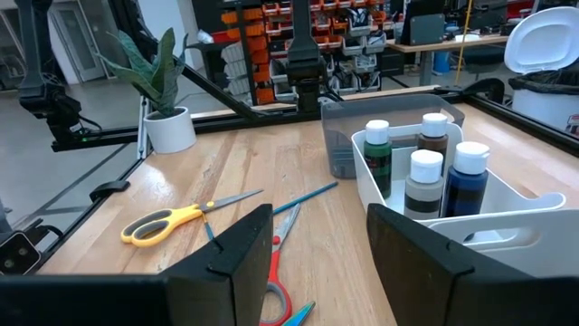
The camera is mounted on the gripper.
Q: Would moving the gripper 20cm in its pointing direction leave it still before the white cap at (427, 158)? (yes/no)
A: no
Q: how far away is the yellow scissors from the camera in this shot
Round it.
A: 39cm
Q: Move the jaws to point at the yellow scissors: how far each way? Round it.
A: left by 18cm; down by 16cm
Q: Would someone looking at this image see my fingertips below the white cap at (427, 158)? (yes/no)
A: yes
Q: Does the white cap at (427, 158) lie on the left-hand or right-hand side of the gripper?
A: right
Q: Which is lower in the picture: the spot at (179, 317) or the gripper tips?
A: the spot at (179, 317)
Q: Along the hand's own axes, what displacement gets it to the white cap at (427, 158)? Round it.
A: right by 12cm; down by 3cm; forward by 15cm
